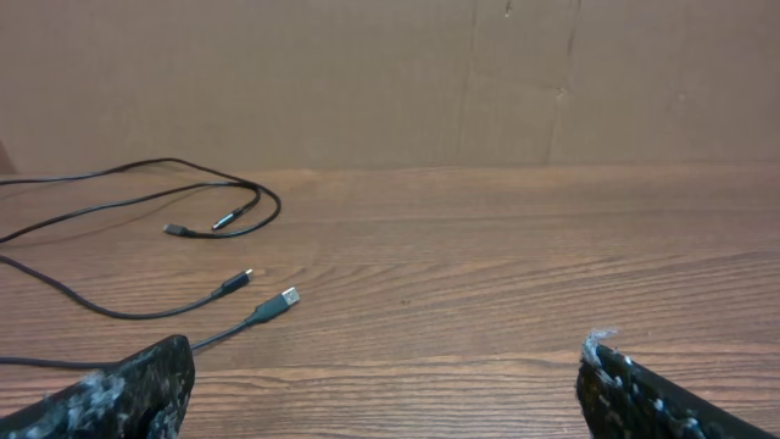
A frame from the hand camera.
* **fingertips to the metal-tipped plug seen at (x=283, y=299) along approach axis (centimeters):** 21
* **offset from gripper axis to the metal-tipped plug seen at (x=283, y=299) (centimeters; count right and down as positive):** [-9, 14]
